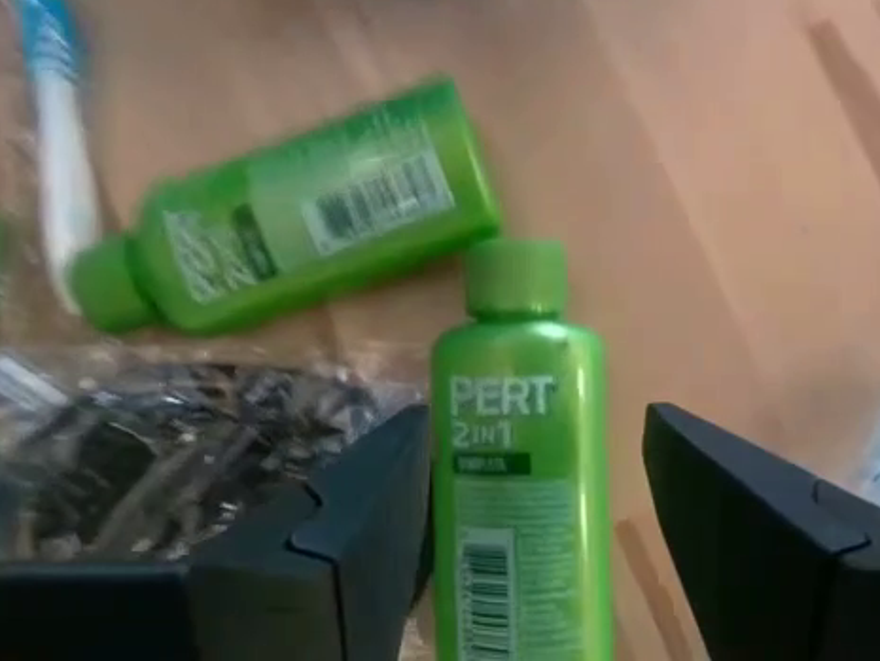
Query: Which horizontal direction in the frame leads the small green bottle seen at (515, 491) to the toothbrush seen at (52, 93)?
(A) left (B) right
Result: (A)
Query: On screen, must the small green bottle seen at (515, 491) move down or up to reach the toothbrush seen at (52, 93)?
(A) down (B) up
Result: (B)
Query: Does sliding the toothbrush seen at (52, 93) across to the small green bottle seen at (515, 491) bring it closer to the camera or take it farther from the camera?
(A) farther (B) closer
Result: (B)
